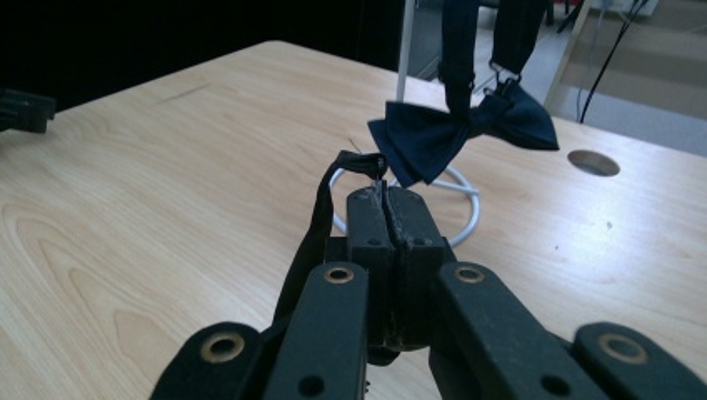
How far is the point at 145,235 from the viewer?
285mm

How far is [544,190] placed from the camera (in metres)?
0.338

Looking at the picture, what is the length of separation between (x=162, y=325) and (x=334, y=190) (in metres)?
0.170

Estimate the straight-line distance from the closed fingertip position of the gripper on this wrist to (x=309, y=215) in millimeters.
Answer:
199

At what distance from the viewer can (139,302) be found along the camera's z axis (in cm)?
24.0

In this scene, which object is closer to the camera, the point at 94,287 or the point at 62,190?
the point at 94,287

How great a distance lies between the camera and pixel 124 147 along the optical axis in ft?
1.245

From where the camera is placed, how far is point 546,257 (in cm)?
27.7

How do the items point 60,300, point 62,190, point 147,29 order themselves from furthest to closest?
point 147,29 → point 62,190 → point 60,300

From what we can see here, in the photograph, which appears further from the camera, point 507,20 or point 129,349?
point 129,349

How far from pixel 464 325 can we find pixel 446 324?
1.4cm

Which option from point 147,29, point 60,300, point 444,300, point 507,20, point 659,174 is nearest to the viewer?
point 444,300

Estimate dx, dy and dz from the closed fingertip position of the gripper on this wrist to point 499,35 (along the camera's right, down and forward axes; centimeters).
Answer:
(6.8, -9.3, 7.7)

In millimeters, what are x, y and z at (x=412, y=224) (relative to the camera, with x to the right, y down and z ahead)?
(14, 6, 87)

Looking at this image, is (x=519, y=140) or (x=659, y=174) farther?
(x=659, y=174)

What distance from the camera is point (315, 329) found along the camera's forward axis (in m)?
0.057

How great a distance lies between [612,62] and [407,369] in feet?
4.625

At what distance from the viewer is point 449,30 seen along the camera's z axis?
17.6 centimetres

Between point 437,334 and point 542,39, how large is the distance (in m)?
3.248

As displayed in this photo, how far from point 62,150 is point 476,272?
44.8 centimetres

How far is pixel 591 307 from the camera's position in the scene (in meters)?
0.244

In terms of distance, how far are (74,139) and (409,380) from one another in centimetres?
41.9

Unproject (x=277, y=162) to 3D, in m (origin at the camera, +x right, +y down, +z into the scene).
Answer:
(-0.075, -0.037, 0.364)

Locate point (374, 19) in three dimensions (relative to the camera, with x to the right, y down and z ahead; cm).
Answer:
(7.9, -66.1, 132.1)

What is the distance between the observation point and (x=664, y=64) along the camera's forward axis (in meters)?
1.134

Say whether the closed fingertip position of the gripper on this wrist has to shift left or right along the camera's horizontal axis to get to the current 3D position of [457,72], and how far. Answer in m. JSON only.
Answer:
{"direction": "right", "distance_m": 0.045}

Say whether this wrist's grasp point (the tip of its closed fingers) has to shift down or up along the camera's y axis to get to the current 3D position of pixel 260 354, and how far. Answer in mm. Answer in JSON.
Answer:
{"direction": "down", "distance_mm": 18}
